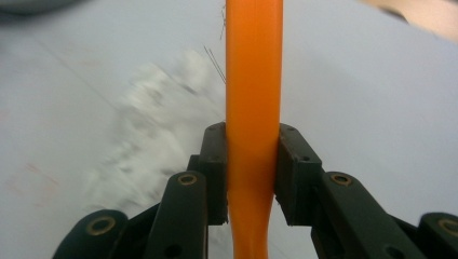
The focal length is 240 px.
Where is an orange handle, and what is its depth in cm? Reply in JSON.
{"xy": [252, 81], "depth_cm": 8.6}
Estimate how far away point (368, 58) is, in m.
0.259
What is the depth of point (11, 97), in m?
0.259
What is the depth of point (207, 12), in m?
0.299
